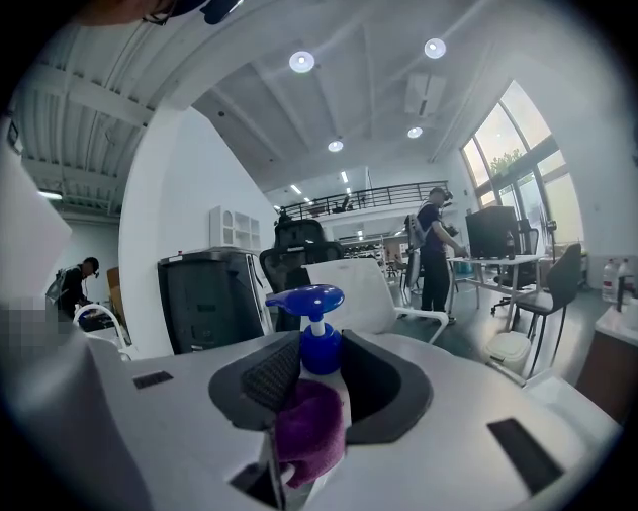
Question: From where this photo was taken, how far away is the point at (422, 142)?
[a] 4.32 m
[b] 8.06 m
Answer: a

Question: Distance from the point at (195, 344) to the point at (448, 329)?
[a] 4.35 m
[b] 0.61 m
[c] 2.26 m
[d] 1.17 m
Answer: c

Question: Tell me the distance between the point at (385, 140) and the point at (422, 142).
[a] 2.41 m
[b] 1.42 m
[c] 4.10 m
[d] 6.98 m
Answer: b

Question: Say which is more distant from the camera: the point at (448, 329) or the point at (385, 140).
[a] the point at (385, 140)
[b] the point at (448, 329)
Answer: a

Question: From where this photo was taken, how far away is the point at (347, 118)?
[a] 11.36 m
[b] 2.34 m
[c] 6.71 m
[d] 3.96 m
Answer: d

